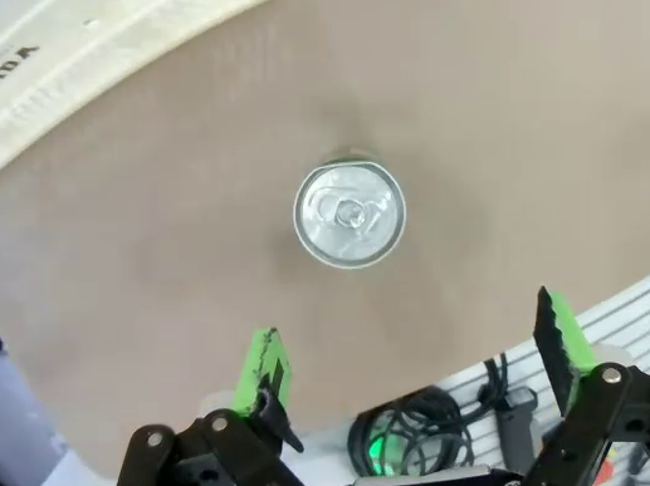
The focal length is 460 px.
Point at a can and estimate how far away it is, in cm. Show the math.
Location: (350, 212)
Endpoints: (294, 212), (405, 212)
Apparent size = 405 − 294 = 111 px
Real size ≈ 5.2 cm
Distance from the camera = focal length × real size ÷ apparent size = 460 × 5.2 ÷ 111 = 21.5 cm
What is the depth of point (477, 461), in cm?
52.4
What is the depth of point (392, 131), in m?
0.33
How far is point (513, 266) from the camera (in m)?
0.36
